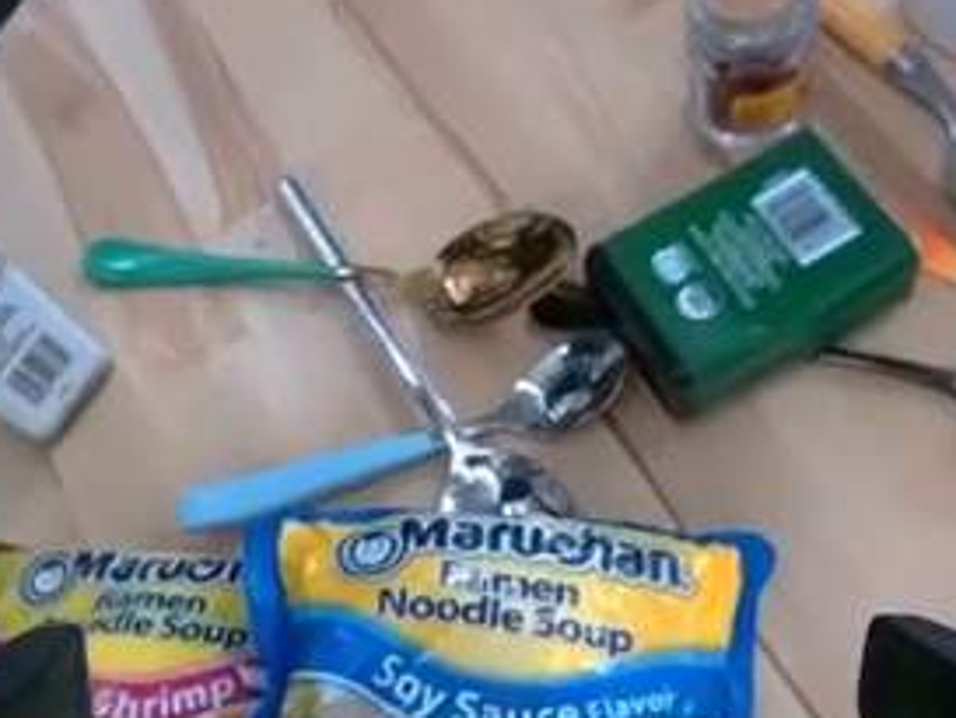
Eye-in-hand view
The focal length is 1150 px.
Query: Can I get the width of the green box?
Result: 8.3 centimeters
